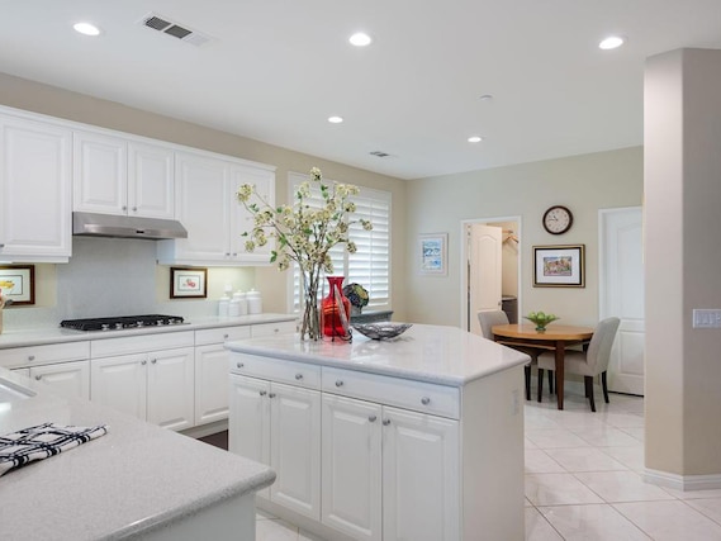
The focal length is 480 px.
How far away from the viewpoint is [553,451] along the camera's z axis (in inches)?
143

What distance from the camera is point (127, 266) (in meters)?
4.07

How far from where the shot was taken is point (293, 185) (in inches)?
214

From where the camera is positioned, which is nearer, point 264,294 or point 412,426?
point 412,426

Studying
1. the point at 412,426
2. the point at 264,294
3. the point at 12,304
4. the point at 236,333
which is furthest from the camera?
the point at 264,294

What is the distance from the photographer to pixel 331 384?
2.33 meters

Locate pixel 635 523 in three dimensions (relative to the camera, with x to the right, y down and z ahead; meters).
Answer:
(1.49, 1.37, 2.57)

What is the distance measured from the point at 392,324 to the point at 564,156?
3.76 metres

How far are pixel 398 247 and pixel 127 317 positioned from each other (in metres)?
3.94

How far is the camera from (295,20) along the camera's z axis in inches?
107

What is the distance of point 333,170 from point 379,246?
1.25m

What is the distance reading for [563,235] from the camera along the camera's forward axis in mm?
5635

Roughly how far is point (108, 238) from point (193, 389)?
4.58ft

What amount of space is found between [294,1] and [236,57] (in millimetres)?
783

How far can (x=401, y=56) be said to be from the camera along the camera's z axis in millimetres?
3099

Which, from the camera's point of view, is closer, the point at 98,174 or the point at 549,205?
the point at 98,174

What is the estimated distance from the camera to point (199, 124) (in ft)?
14.9

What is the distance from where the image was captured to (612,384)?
539 centimetres

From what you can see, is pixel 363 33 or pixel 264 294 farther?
pixel 264 294

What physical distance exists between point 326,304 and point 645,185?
223cm

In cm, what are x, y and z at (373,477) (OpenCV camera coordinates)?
(6, 93, 216)

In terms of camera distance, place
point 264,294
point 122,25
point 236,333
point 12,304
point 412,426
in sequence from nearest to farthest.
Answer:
point 412,426
point 122,25
point 12,304
point 236,333
point 264,294

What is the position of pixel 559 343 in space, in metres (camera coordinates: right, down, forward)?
(1.96, 0.72, 4.68)
